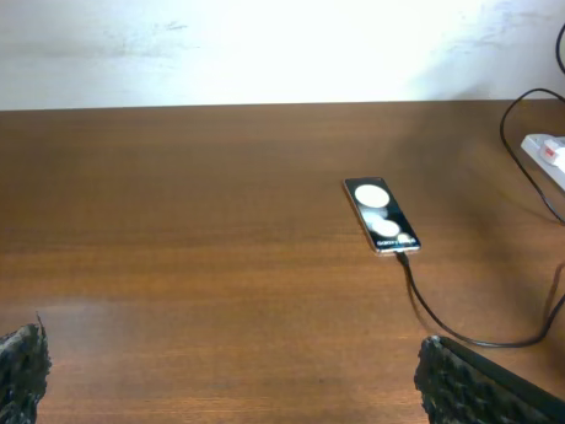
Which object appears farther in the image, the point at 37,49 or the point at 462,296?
the point at 37,49

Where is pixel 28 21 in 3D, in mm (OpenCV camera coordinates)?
(-477, -359, 701)

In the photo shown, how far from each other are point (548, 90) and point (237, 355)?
979 mm

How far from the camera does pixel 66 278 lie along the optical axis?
20.24 inches

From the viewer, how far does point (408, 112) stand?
3.018ft

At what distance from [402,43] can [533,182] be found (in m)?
0.375

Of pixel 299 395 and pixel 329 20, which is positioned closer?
pixel 299 395

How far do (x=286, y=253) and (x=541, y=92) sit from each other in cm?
81.3

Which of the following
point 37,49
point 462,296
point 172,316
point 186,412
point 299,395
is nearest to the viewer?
point 186,412

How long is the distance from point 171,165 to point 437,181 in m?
0.481

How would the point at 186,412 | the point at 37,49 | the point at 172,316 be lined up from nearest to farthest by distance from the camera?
1. the point at 186,412
2. the point at 172,316
3. the point at 37,49

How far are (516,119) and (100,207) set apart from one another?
89.1 centimetres

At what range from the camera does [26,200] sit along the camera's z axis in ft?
2.012

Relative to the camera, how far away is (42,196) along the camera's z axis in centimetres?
62.6

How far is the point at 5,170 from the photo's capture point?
0.665 m

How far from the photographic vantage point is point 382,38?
0.846 m

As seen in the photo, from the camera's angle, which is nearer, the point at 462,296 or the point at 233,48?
the point at 462,296

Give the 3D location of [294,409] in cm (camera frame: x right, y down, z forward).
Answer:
(1.2, 21.0, 42.4)

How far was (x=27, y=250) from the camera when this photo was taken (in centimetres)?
54.0

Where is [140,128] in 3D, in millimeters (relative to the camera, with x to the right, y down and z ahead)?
(-293, -172, 796)

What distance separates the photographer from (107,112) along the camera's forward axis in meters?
0.831

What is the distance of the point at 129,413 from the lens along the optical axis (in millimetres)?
401

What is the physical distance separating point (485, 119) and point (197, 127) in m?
0.633
